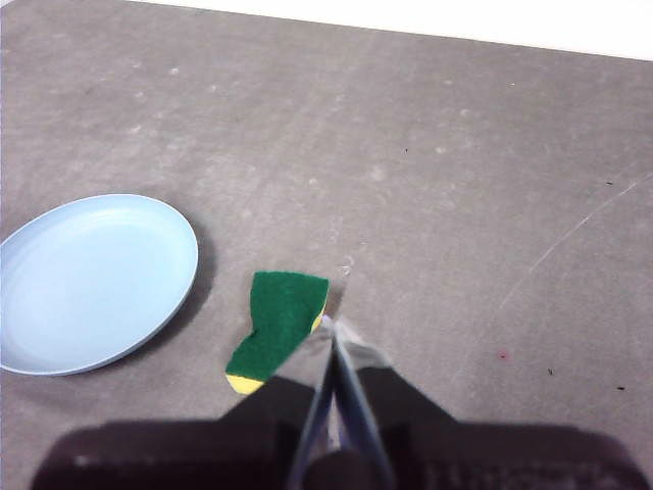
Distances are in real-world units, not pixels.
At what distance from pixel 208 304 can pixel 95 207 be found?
17.4 centimetres

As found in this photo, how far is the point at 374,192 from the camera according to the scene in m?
0.51

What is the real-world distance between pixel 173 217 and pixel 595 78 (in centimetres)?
59.0

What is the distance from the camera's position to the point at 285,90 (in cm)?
64.4

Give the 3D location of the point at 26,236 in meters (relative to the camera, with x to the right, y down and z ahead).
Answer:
(-0.305, -0.007, 0.457)

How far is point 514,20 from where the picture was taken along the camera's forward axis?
2.249 feet

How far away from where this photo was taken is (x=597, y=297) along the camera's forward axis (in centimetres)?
41.6

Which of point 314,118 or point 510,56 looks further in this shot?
point 510,56

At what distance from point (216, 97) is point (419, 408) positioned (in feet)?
2.05

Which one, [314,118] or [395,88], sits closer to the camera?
[314,118]

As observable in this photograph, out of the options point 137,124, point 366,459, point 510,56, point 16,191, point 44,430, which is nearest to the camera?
point 366,459

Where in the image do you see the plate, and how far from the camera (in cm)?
(92, 282), 43.8 cm

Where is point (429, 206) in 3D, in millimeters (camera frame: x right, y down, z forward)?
(102, -40, 495)

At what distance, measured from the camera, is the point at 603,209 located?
484 millimetres

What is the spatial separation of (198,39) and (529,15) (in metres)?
0.51

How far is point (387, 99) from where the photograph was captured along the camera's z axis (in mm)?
625

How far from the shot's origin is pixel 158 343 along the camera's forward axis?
40.1cm

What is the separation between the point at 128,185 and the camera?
0.53 meters

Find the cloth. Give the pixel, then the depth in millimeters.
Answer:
[282,325], 369 millimeters
